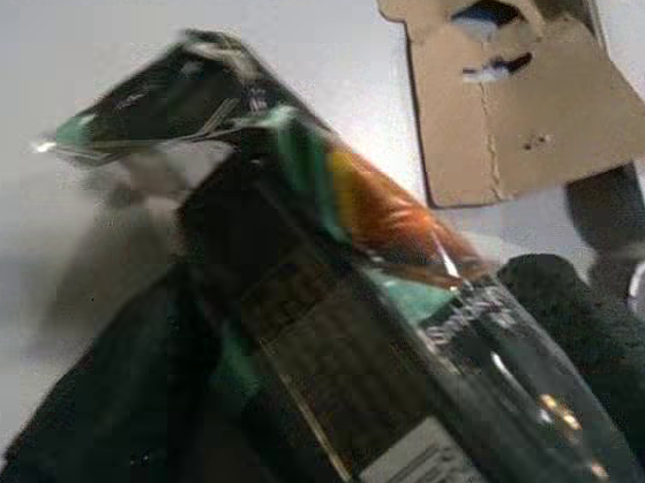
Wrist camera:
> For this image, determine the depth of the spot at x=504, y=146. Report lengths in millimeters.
128 millimeters
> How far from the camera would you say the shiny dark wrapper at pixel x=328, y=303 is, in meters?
0.063 meters
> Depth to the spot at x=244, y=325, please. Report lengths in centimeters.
7.0 centimeters
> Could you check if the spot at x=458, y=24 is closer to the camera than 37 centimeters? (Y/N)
Y
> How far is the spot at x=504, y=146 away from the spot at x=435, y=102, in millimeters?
24 millimeters
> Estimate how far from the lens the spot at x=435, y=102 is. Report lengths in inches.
5.4 inches
